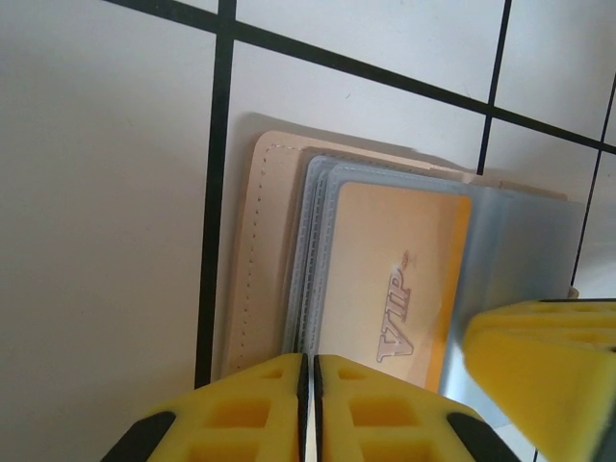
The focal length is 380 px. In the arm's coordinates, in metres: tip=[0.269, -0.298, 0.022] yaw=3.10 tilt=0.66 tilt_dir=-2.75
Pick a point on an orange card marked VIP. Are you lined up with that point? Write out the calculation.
Orange card marked VIP: at (398, 240)
Going straight down, the gripper lands at: (283, 349)
Offset right in the image ≈ 0.032 m
Offset up in the image ≈ 0.028 m
Image right, in the arm's axes = (cos(yaw), sin(yaw)) = (cos(3.10), sin(3.10)) = (-0.999, 0.042)
Image up, in the arm's axes = (-sin(yaw), cos(yaw)) = (-0.042, -0.999)
Move = offset right × image right + offset up × image up = 0.032 × (-0.999, 0.042) + 0.028 × (-0.042, -0.999) = (-0.033, -0.027) m
Goal = tip + move = (0.269, -0.298) + (-0.033, -0.027) = (0.236, -0.325) m
Distance to move = √((-0.033)² + (-0.027)²) = 0.043 m
Lined up (within 0.02 m)? 0.043 ≥ 0.02, so no
